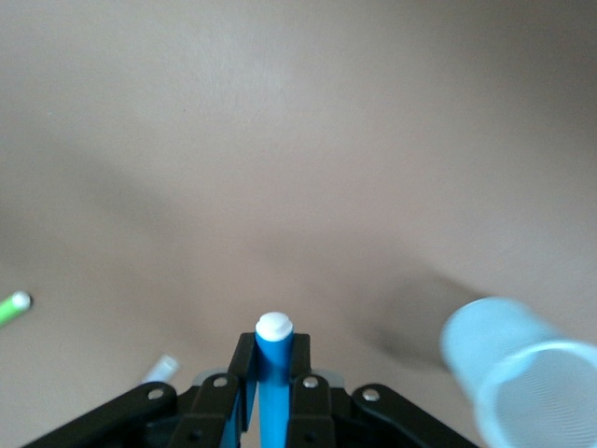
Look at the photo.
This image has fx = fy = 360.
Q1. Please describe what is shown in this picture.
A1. A black gripper holds a blue, white-ended marker-like object above a plain beige surface, with a light blue mesh cup at the lower right and a green, white-ended object at the left edge.

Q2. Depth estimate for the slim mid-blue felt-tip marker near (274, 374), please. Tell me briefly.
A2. Somewhere near 5.8 in.

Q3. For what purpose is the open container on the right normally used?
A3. It is normally used to hold small items such as pens and pencils.

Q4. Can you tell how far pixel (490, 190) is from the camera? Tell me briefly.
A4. Around 11.8 in.

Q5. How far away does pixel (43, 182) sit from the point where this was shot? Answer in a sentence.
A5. It's about 12.9 in away.

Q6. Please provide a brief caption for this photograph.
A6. Robotic gripper at work on a plain surface

